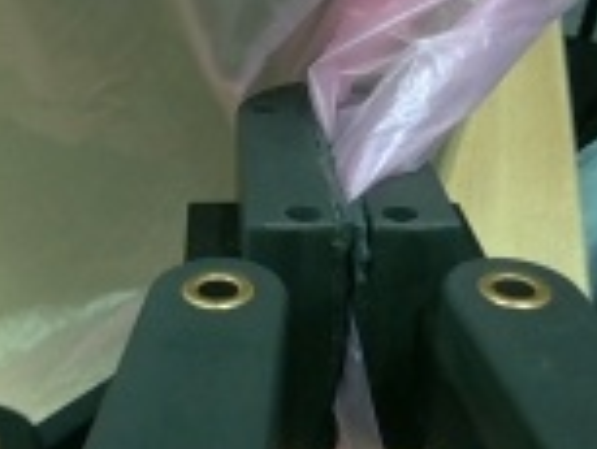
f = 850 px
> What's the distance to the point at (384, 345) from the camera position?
Around 3.4 in.
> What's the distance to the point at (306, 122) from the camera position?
Around 4.1 in.
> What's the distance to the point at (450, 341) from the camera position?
Around 2.9 in.
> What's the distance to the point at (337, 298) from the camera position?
Around 3.3 in.
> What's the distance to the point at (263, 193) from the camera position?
Around 3.5 in.
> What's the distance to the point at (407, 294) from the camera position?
Around 3.4 in.
